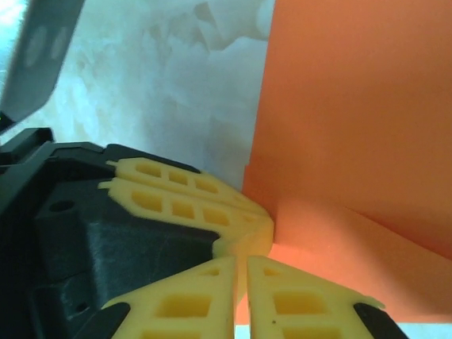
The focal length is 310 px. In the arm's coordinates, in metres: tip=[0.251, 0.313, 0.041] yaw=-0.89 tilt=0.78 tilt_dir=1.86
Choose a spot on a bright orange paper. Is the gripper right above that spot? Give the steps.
Bright orange paper: pixel (376, 120)
Going straight down, the gripper lands at: (301, 234)
Offset right in the image: about 0.025 m
Offset up in the image: about 0.044 m
Image right, in the arm's axes = (cos(yaw), sin(yaw)) = (cos(-0.89), sin(-0.89)) = (0.629, -0.777)
Image up, in the arm's axes = (-sin(yaw), cos(yaw)) = (0.777, 0.629)
Move = offset right * image right + offset up * image up = 0.025 * (0.629, -0.777) + 0.044 * (0.777, 0.629) = (0.050, 0.008) m
New position = tip + move = (0.251, 0.313) + (0.050, 0.008) = (0.301, 0.321) m
Distance to move = sqrt(0.050^2 + 0.008^2) = 0.051 m
Lined up (within 0.02 m)? 0.051 >= 0.02, so no
